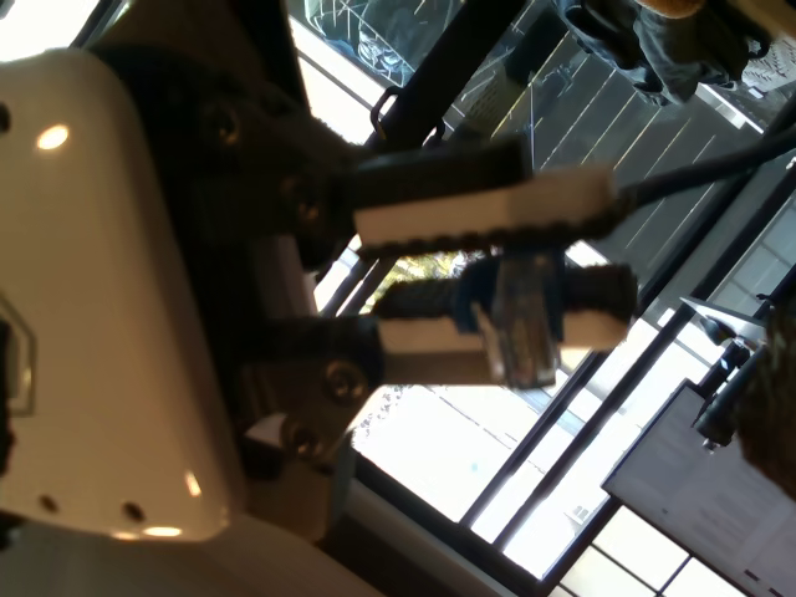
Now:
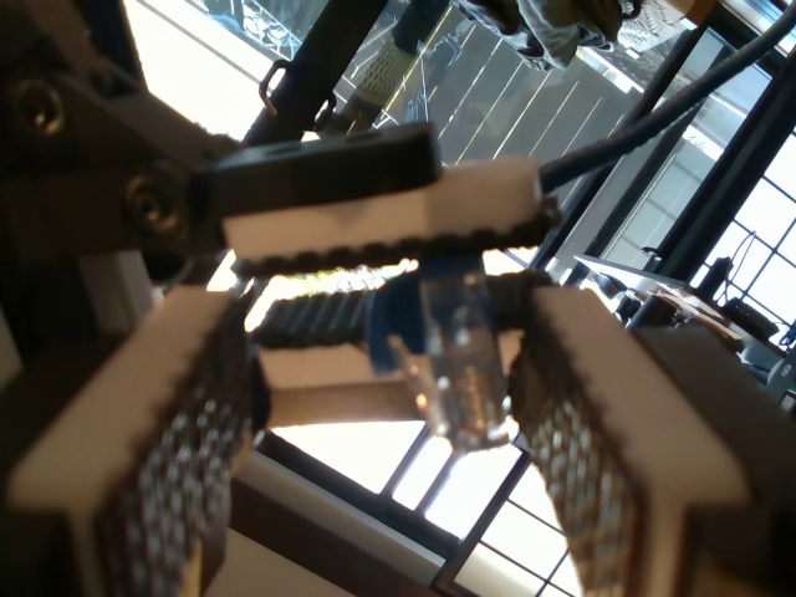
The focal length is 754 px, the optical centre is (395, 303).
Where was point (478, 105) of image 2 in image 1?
[584, 136]
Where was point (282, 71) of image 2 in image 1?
[394, 98]
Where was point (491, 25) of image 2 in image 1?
[609, 59]
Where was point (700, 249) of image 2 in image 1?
out of view
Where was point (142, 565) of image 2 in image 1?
on the gripper
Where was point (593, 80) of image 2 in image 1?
[709, 117]
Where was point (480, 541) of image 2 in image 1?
[559, 583]
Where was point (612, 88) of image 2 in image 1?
[728, 126]
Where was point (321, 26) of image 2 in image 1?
[435, 54]
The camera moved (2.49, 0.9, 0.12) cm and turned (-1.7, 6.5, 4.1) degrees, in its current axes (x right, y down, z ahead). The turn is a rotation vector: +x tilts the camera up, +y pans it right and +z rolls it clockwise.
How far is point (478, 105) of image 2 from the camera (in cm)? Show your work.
Match in image 1: (584, 136)
Lens distortion: small
Corrected for the turn = (584, 136) rotated by (1.7, -6.5, -4.1) degrees = (483, 106)
Parallax in x = 483 − 478 = 5 px, too small to triangulate
Depth by eye ≈ 298.5 cm
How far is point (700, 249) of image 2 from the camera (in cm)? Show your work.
Match in image 1: out of view, so can't triangulate
Depth by eye ≈ 175.5 cm
